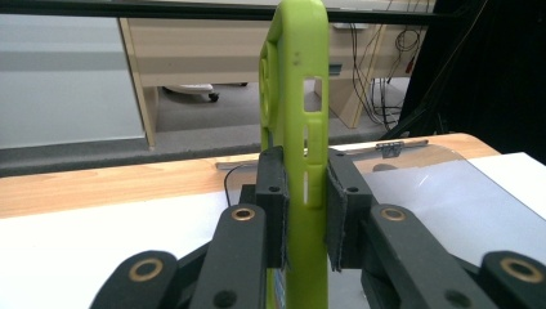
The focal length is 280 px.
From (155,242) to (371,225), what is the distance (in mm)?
262

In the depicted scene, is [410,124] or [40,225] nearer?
[40,225]

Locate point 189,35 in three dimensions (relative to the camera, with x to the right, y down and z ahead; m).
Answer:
(-0.353, -0.506, 1.185)

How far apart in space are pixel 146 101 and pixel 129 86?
114 mm

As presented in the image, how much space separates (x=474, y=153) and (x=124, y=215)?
55.3 cm

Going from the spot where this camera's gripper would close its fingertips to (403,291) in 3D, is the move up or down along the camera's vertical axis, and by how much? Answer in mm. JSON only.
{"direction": "down", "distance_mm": 20}

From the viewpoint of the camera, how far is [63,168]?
48.93 inches

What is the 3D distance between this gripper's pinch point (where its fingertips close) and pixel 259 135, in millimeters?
1515

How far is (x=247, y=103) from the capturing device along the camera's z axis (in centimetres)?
193.3

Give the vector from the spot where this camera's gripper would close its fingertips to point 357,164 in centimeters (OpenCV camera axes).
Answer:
(7.2, 0.3, 16.1)

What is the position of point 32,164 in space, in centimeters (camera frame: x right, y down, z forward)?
(-106.6, 4.6, 122.8)

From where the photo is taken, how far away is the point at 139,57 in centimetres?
118.2

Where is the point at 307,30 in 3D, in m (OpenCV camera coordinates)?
(0.011, -0.038, 0.086)

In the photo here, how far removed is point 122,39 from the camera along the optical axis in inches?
43.70

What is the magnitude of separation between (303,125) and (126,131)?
1.464 metres

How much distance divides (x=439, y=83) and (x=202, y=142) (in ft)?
4.027

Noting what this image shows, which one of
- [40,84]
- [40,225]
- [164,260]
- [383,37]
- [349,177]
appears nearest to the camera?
[164,260]

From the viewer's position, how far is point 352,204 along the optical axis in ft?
0.250

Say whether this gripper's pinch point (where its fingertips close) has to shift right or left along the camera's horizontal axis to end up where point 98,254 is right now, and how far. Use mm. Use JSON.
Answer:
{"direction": "left", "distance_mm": 176}

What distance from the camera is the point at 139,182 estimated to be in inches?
14.70

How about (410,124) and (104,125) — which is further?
(410,124)

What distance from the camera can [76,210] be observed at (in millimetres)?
302

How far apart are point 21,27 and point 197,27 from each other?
24.21 inches

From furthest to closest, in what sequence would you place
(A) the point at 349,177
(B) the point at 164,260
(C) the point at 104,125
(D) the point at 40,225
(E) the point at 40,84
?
1. (C) the point at 104,125
2. (E) the point at 40,84
3. (D) the point at 40,225
4. (A) the point at 349,177
5. (B) the point at 164,260

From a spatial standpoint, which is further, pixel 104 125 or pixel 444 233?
pixel 104 125

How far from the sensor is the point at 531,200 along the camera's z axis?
1.235 feet

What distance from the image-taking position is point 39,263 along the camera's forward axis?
0.251 metres
